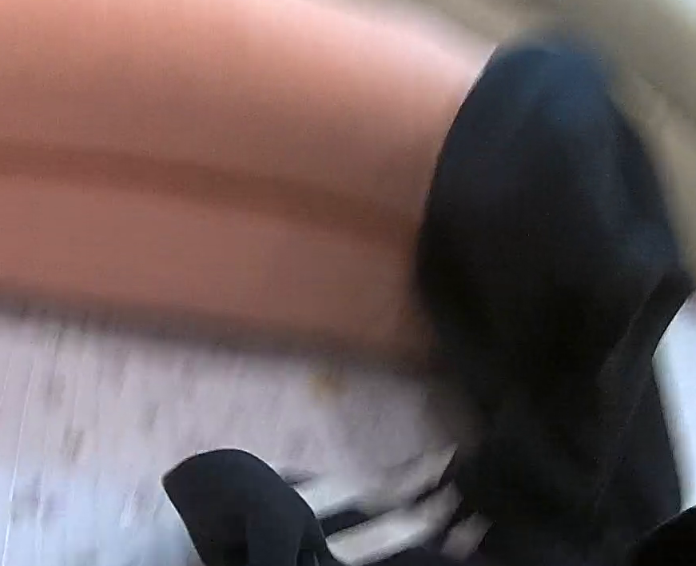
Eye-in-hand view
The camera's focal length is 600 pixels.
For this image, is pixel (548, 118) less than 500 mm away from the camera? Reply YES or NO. YES
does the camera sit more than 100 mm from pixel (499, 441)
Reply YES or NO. YES
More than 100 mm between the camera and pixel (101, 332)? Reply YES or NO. YES
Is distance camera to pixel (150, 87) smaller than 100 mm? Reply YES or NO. NO
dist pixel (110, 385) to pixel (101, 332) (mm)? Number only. 42
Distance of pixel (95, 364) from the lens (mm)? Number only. 259
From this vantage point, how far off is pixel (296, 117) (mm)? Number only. 278
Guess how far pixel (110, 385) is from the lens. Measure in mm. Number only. 251
